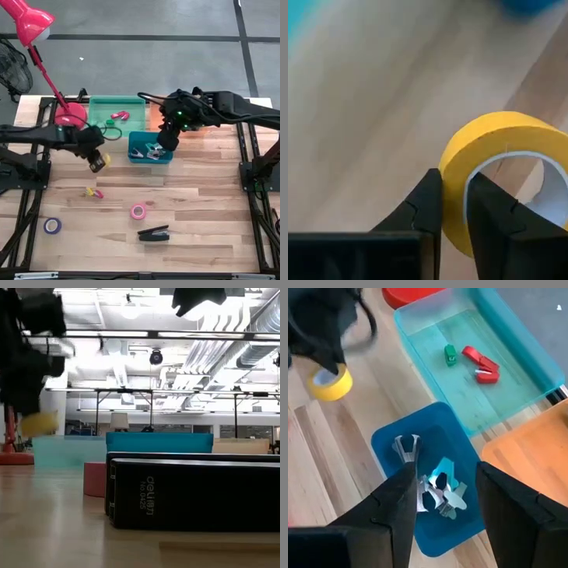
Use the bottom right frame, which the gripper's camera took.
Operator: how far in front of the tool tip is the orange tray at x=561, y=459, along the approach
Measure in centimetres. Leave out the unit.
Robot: 27.4
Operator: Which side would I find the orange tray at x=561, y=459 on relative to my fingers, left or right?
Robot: right
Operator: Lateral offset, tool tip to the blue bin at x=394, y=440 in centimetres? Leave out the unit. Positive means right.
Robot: -6.1
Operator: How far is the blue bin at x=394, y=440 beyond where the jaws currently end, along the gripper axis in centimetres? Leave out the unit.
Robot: 27.2
